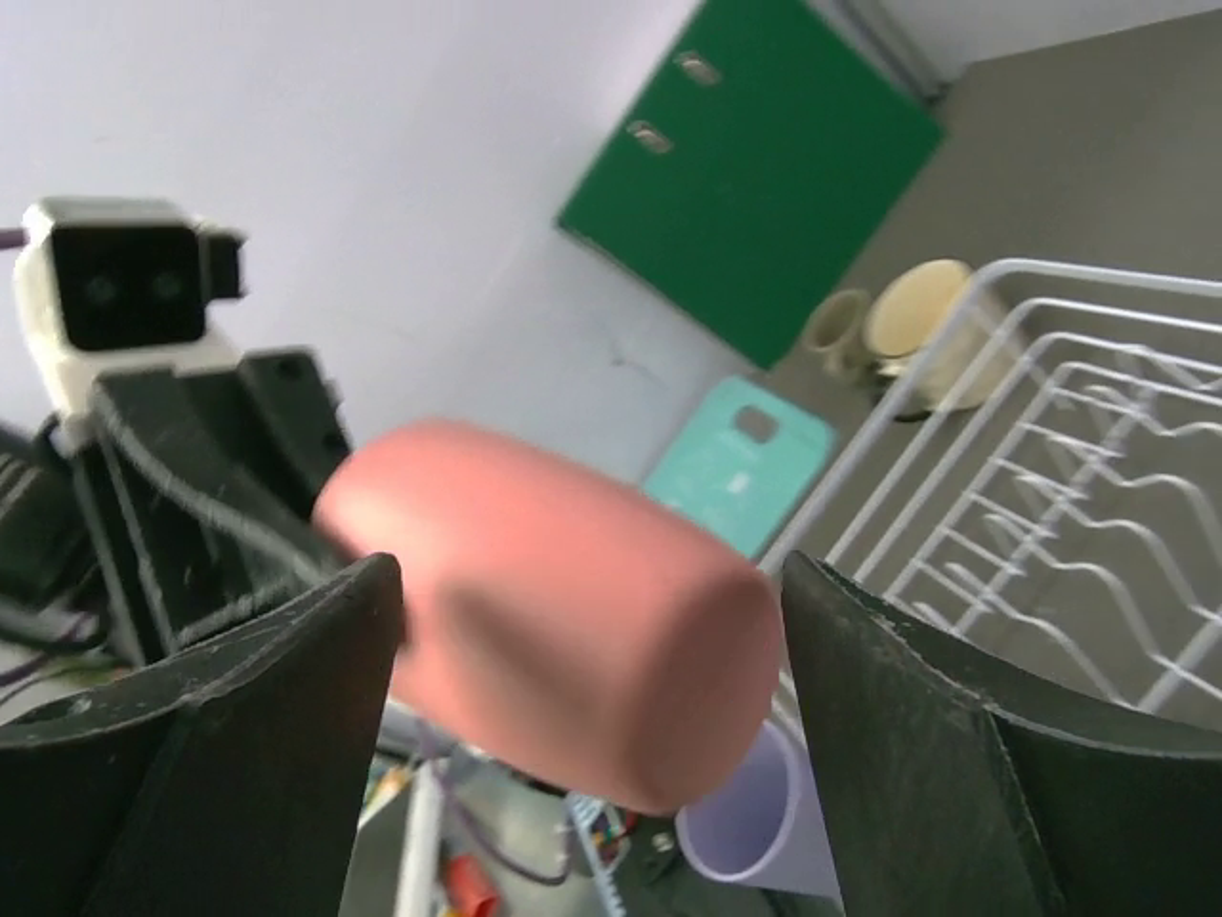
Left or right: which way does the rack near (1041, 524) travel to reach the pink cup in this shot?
left

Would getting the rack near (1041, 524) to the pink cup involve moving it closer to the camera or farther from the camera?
closer

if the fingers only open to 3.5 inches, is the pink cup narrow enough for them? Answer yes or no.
yes

